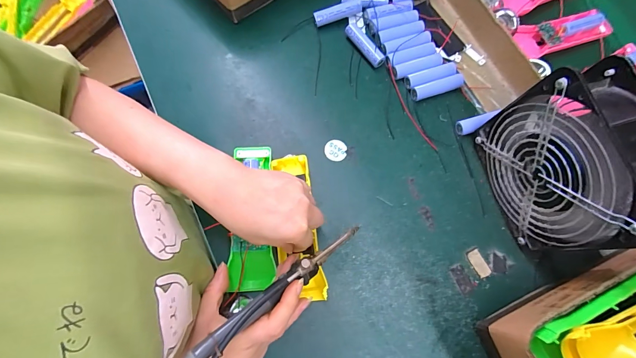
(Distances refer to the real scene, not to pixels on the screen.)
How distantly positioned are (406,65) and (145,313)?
1.252ft

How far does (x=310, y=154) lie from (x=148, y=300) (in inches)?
9.07

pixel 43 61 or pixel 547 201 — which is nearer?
pixel 43 61

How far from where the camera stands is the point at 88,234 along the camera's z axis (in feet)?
0.572

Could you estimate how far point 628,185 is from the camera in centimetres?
22.8

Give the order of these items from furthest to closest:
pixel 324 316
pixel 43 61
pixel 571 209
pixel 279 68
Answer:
1. pixel 279 68
2. pixel 324 316
3. pixel 571 209
4. pixel 43 61

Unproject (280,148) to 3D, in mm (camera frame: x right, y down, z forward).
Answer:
(-45, -37, 373)

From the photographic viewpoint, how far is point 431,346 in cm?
31.9

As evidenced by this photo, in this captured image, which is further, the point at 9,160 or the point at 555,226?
the point at 555,226

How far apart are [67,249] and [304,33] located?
368mm

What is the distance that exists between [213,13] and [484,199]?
0.432 m

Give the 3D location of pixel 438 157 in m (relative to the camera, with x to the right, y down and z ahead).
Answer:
(0.147, -0.027, 0.376)

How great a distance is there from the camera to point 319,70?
1.339 feet

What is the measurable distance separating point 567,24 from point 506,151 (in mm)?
242

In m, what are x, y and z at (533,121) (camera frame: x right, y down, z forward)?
(0.198, -0.053, 0.283)

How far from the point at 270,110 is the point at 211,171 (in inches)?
6.30

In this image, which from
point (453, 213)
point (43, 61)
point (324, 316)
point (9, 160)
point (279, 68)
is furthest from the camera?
point (279, 68)

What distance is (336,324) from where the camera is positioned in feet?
1.058

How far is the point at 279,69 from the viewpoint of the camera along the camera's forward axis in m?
0.404

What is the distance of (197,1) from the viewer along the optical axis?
1.426 feet

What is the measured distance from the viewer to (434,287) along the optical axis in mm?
337

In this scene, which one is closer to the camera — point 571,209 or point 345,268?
point 571,209

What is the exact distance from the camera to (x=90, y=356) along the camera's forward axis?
0.161m
